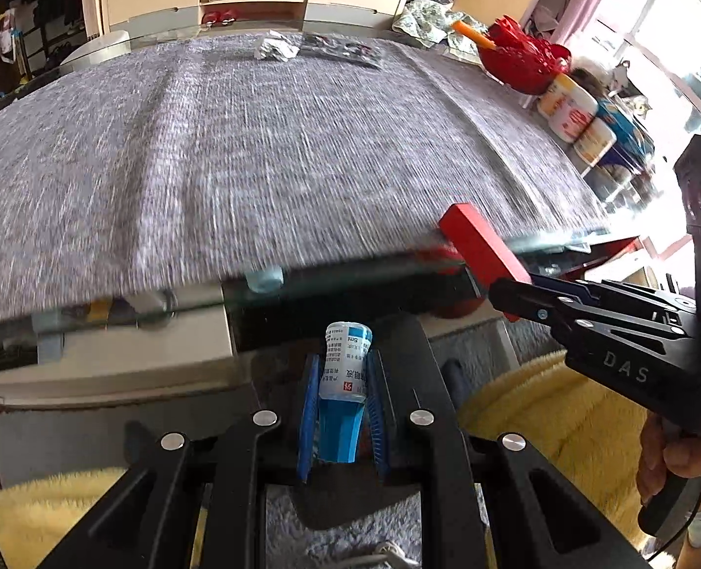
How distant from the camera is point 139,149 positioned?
0.544ft

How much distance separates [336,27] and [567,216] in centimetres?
148.5

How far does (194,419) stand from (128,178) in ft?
1.34

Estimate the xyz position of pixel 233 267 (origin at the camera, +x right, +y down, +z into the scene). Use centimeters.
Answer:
(-5.9, -0.9, 14.5)

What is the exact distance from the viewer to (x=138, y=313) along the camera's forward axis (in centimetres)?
24.1

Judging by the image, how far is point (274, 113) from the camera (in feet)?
0.70

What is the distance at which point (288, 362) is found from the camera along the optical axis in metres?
0.28

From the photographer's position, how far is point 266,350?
282 millimetres

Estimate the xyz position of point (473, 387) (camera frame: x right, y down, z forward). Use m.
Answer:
(0.252, 0.210, 0.559)

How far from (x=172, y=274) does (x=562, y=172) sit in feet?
1.42

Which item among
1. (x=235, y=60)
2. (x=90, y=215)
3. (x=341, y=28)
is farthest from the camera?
(x=341, y=28)

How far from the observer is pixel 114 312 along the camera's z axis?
0.837 feet

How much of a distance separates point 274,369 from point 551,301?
9.41 inches

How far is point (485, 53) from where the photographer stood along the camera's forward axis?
41.8cm

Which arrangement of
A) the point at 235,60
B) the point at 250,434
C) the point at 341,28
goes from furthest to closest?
the point at 341,28
the point at 235,60
the point at 250,434

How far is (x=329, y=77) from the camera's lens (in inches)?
10.45

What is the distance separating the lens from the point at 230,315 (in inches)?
11.94

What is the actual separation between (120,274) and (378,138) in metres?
0.21

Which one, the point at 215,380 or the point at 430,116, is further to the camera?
the point at 215,380

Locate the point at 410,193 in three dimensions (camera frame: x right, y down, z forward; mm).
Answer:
(42, -63, 202)

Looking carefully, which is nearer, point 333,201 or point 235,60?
point 333,201

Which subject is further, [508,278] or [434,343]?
[434,343]

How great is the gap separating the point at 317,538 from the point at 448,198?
525 millimetres
